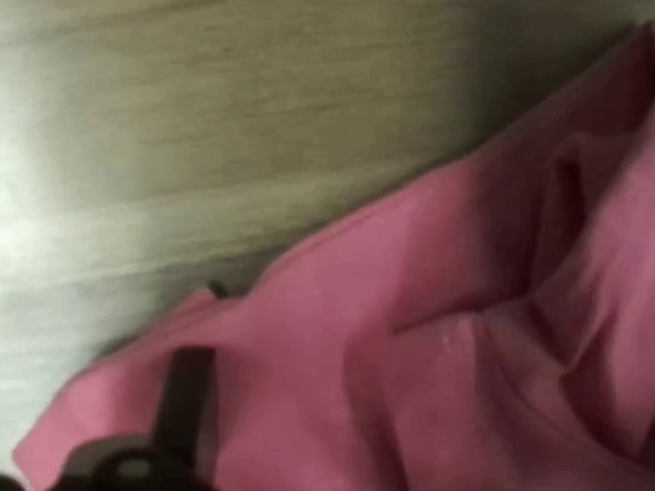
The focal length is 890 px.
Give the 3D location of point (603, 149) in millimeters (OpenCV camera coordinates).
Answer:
(47, -16, 155)

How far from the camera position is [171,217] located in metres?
0.17

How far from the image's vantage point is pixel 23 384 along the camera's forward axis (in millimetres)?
169

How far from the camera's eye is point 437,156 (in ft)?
0.55

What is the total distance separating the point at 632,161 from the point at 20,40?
0.362 ft

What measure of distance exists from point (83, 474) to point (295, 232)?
0.06 metres

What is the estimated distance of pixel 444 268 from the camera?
165 mm

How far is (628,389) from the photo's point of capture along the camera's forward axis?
154 mm

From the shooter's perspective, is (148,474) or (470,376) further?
(470,376)

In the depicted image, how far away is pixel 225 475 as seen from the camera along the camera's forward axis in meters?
0.16

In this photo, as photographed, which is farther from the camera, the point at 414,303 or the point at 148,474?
the point at 414,303

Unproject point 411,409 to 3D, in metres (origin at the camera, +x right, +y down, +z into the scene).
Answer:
(0.015, 0.029, 0.159)

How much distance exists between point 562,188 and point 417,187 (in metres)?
0.03

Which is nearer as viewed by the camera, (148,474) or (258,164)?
(148,474)

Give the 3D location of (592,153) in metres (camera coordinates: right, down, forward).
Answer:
(0.045, -0.016, 0.156)

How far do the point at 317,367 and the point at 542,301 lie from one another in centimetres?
4.2

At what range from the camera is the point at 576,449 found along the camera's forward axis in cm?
15.8

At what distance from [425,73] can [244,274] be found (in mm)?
50

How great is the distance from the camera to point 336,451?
0.16m

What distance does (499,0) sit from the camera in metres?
0.16

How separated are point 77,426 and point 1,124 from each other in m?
0.06
